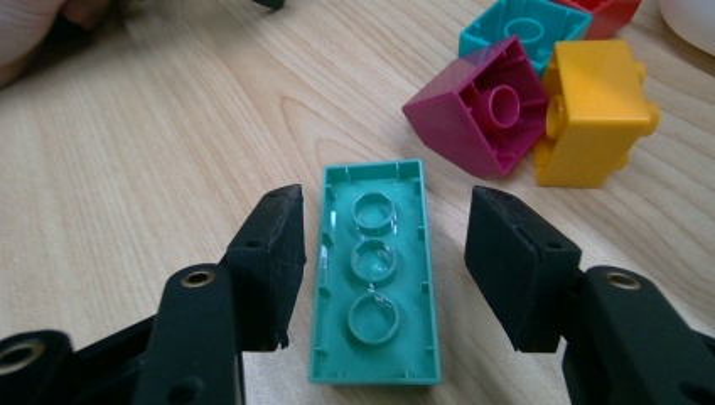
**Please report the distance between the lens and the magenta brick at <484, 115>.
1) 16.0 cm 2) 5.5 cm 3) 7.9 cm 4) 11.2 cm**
4

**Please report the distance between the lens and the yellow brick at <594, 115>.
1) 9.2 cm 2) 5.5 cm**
1

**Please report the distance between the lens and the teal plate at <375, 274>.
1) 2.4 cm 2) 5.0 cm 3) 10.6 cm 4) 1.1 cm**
3

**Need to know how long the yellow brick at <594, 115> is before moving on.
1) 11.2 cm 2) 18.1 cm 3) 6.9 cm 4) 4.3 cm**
4

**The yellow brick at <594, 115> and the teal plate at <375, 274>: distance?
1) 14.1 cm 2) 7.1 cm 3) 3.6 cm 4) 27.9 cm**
2

